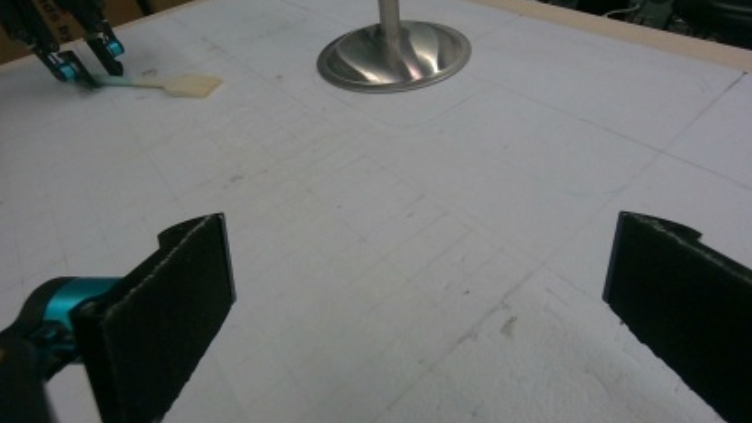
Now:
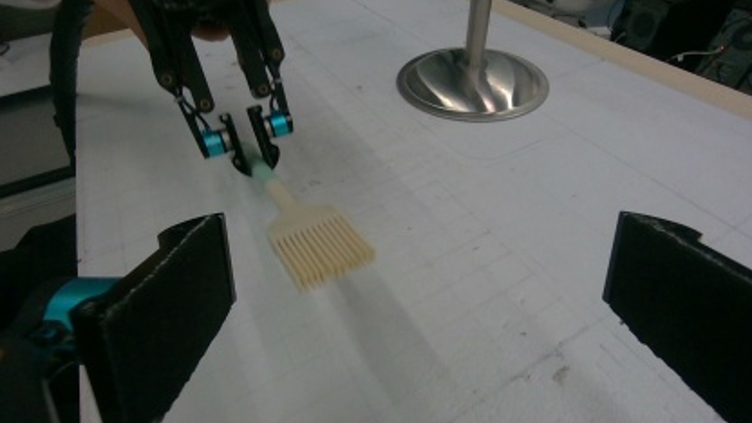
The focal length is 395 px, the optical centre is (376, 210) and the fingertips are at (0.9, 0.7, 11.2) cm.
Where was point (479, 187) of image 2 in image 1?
[410, 153]
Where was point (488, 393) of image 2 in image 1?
[435, 360]
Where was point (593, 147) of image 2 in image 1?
[520, 97]
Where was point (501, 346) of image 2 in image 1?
[445, 309]
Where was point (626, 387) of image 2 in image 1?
[576, 326]
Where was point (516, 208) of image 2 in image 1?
[448, 168]
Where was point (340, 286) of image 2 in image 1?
[271, 279]
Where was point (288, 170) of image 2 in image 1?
[208, 170]
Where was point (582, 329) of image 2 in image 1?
[527, 276]
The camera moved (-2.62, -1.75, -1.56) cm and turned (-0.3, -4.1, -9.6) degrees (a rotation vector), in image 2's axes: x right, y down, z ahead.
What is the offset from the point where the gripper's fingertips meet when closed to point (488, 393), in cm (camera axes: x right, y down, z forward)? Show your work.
Same point in image 1: (435, 360)
Lens distortion: small
Without the rotation = (435, 360) rotated by (0.3, 4.1, 9.6) degrees = (438, 369)
Disparity in x = 438 - 488 = -50 px
Pixels from centre = 438 - 376 = 62 px
Depth = (focal length * move right - pixels from centre * move ahead) / disparity = (395 * (-2.62) - 62 * (-1.56)) / (-50) = (-1034.9 - (-96.72)) / (-50) = -938.18 / (-50) = 18.8 cm
Right of the camera = (x - centre x) * depth / focal length = (488 - 376) * 18.8 / 395 = 5.3 cm
Down from the camera = (y - centre y) * depth / focal length = (393 - 210) * 18.8 / 395 = 8.7 cm
Offset = (right, down, depth) - fingertips = (5.3, 8.7, 18.8) - (0.9, 0.7, 11.2) = (4.4, 8.0, 7.6) cm
Between the fingers? no
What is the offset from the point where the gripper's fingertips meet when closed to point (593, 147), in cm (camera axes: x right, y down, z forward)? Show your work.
Same point in image 1: (520, 97)
Lens distortion: small
Without the rotation = (520, 97) rotated by (0.3, 4.1, 9.6) degrees = (571, 120)
Disparity in y = 120 - 147 = -27 px
Pixels from centre = 120 - 210 = -90 px
Depth = (focal length * move down - pixels from centre * move ahead) / disparity = (395 * (-1.75) - (-90) * (-1.56)) / (-27) = (-691.25 - 140.4) / (-27) = -831.65 / (-27) = 30.8 cm
Right of the camera: about 17.1 cm
Down from the camera: about -5.0 cm
Offset = (right, down, depth) - fingertips = (17.1, -5.0, 30.8) - (0.9, 0.7, 11.2) = (16.2, -5.7, 19.6) cm
Between the fingers? no
